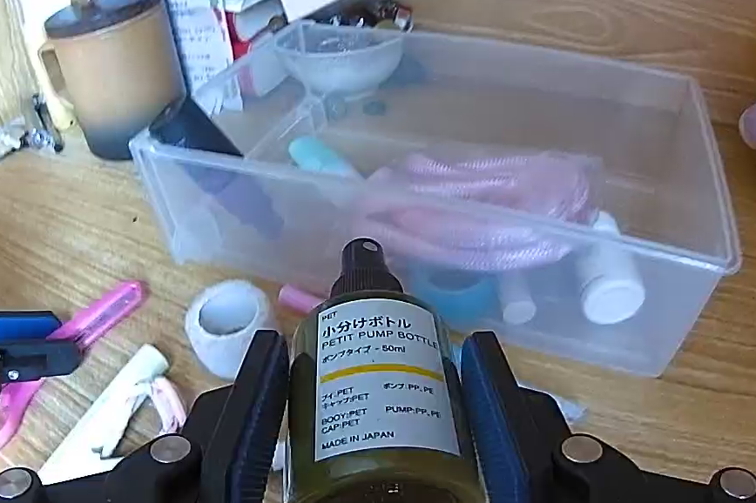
**Question:** If the image were rotated by four quarter turns, would the scissors at (102,315) sit on the right or left? Answer in JSON.
**Answer:** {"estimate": "left"}

**Question:** If you removed whichever of the white label at (382,390) or the scissors at (102,315) is further right in the image, which would remain? Answer in JSON.
**Answer:** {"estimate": "the scissors"}

**Question:** Under the convention that brightness falls off with distance from the lens in a depth image, which object shows up more brightly, the scissors at (102,315) or the white label at (382,390)? Answer in JSON.
**Answer:** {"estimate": "the white label"}

